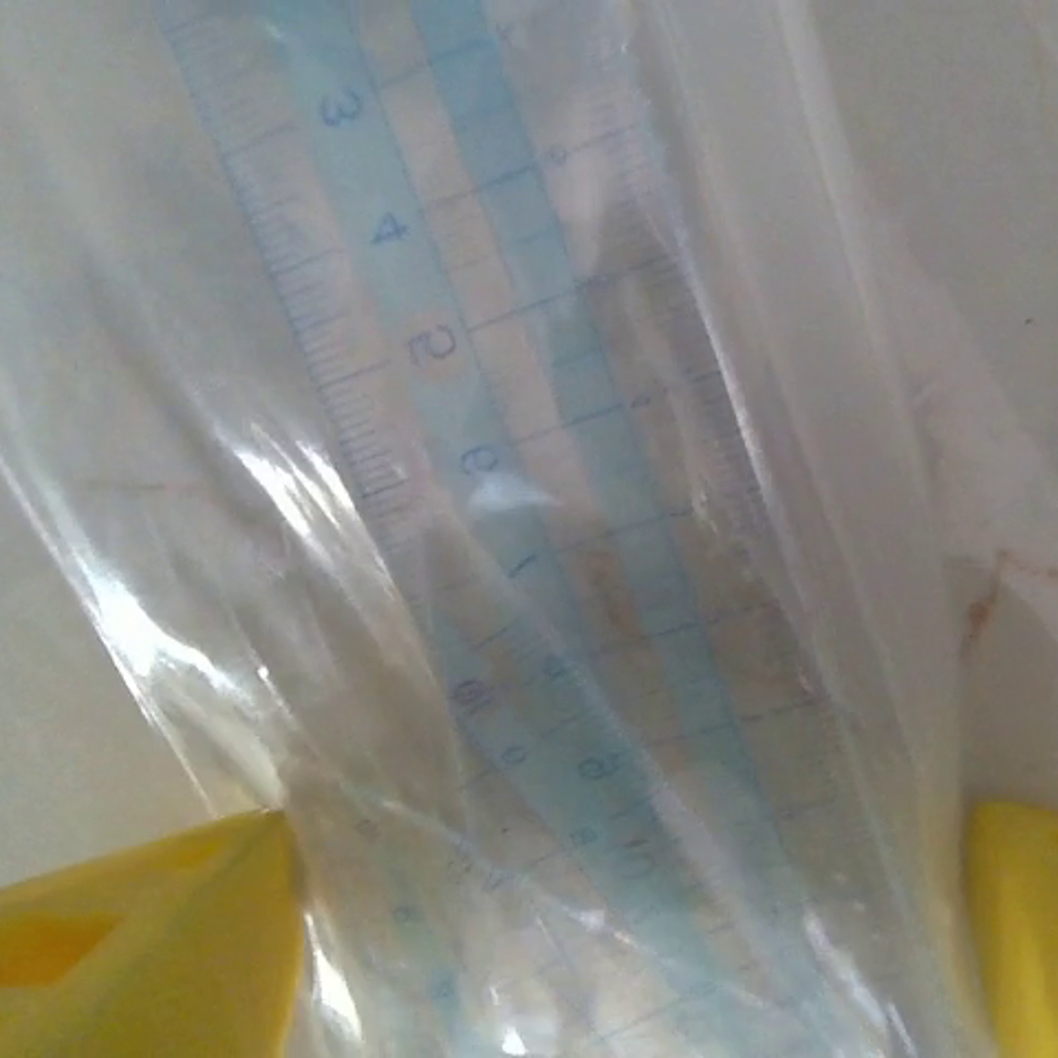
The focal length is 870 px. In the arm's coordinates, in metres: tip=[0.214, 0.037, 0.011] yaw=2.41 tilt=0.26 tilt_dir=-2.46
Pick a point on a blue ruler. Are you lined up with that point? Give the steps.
Blue ruler: at (556, 549)
Spot straight below the gripper: (637, 850)
Error right in the image ≈ -0.007 m
Error up in the image ≈ 0.035 m
Image right, in the arm's axes = (cos(yaw), sin(yaw)) = (cos(2.41), sin(2.41)) = (-0.744, 0.668)
Image up, in the arm's axes = (-sin(yaw), cos(yaw)) = (-0.668, -0.744)
Move = error right × image right + error up × image up = -0.007 × (-0.744, 0.668) + 0.035 × (-0.668, -0.744) = (-0.018, -0.031) m
New position = tip + move = (0.214, 0.037) + (-0.018, -0.031) = (0.196, 0.006) m
Distance to move = √((-0.018)² + (-0.031)²) = 0.036 m
Lined up (within 0.02 m)? 0.036 ≥ 0.02, so no
